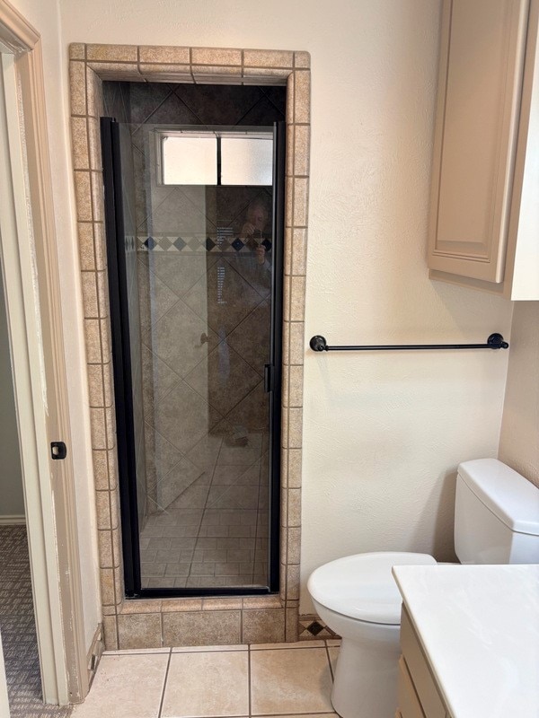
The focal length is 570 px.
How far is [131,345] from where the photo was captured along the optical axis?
1994 millimetres

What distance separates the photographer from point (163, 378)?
2.09m

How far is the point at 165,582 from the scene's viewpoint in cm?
218

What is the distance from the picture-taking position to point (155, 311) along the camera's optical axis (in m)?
2.03

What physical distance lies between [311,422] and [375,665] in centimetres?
78

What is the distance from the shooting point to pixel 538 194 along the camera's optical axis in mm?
1309

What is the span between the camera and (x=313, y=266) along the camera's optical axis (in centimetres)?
189

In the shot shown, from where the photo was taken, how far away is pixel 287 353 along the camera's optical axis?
192 cm

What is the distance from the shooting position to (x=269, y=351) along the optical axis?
2.03 metres

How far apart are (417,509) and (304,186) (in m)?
1.23

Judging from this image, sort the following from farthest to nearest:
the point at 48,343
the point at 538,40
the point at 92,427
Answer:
1. the point at 92,427
2. the point at 48,343
3. the point at 538,40

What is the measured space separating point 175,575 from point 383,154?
1708 mm

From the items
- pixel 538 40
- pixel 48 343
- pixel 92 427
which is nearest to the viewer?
pixel 538 40

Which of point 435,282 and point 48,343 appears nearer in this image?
point 48,343

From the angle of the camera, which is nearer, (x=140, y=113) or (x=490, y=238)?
(x=490, y=238)

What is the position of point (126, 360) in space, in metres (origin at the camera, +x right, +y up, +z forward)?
(-0.50, 0.00, 1.98)

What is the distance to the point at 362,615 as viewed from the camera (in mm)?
1643

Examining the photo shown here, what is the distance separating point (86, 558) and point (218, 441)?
0.61 meters

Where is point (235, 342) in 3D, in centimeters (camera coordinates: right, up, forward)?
(-12, 6, 206)

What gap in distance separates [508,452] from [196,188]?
1433 millimetres

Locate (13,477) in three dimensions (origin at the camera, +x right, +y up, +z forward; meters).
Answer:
(-1.30, -0.60, 2.88)

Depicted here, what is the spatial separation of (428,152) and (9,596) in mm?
2351

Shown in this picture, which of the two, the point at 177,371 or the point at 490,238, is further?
the point at 177,371
